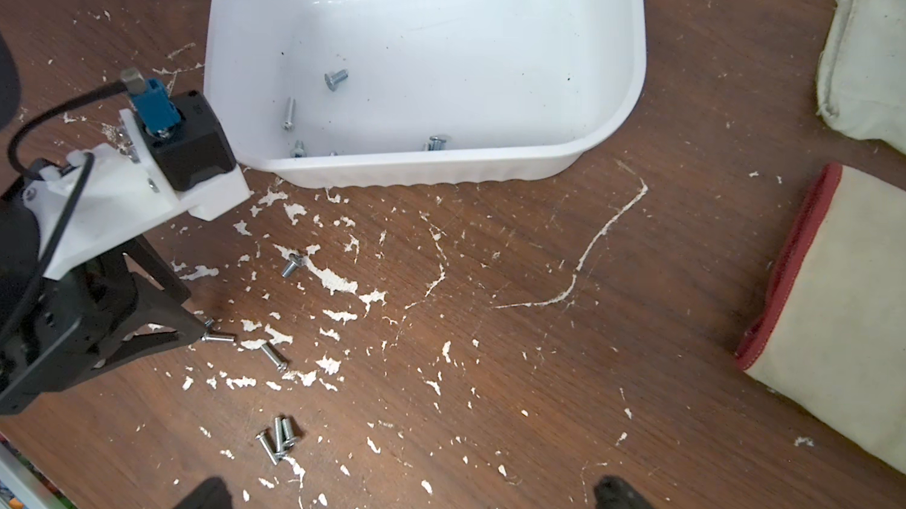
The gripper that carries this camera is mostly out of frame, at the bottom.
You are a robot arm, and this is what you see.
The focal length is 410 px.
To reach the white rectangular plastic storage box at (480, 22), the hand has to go right.
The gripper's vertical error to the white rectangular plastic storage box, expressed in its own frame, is 4.2 in up.
